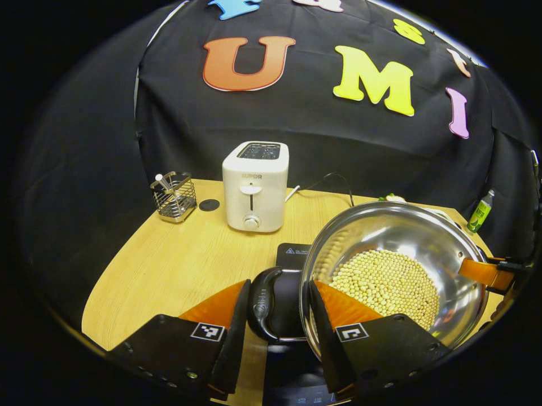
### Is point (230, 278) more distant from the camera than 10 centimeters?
Yes.

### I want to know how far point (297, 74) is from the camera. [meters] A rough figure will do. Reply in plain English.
Point (297, 74) is at a depth of 0.43 meters.

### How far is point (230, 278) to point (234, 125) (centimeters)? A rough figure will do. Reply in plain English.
In the real scene, point (230, 278) and point (234, 125) are separated by 49 centimeters, point to point.

